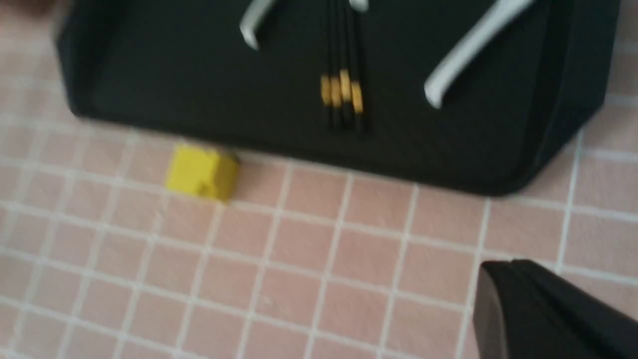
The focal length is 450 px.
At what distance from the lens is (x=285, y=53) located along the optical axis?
38.2 cm

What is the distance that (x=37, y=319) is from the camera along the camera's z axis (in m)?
0.388

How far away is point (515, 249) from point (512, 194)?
3.7 centimetres

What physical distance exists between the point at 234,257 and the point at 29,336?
0.668 feet

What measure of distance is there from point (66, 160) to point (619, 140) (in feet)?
1.478

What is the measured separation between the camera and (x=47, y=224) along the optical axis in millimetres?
408

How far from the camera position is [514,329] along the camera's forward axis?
0.084 meters

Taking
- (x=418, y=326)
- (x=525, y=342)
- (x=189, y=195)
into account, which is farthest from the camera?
(x=189, y=195)

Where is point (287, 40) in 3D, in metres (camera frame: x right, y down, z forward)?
(-0.035, -0.126, 0.386)

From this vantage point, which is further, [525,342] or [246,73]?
[246,73]

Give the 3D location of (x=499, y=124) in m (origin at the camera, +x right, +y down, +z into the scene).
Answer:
(0.118, -0.044, 0.314)

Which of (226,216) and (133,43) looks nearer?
(226,216)

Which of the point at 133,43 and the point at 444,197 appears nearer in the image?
the point at 444,197

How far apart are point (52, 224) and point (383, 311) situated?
0.305 m

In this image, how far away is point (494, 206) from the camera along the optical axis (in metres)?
0.303

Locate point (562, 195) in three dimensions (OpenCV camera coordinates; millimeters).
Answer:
(151, 5, 293)

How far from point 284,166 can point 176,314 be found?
141 mm

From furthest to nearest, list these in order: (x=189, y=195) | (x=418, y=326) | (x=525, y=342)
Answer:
(x=189, y=195) > (x=418, y=326) > (x=525, y=342)

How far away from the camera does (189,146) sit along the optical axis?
387 millimetres

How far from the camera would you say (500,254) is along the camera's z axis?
0.294 meters

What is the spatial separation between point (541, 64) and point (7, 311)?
48.3 cm

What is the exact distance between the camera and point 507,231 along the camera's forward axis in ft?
0.972

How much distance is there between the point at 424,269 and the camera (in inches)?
12.01
